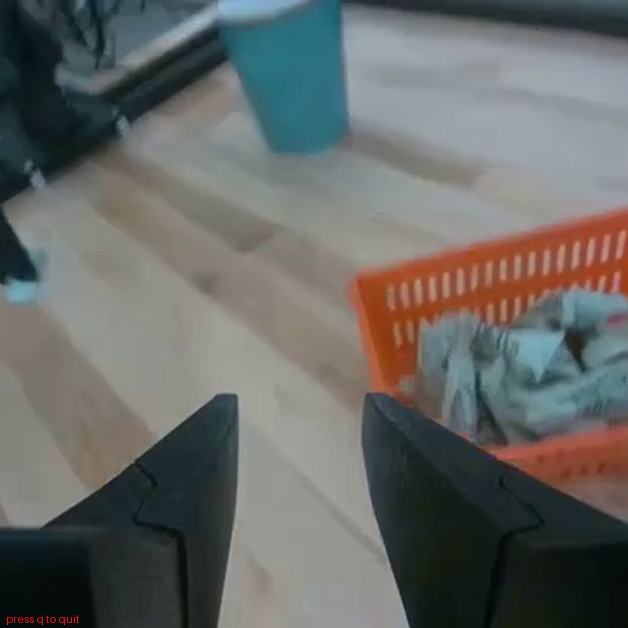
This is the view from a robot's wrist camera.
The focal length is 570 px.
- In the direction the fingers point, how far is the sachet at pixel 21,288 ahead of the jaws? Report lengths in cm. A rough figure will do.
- Close to 24 cm.
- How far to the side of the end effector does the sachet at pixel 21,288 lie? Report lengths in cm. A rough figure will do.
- It's 15 cm left.
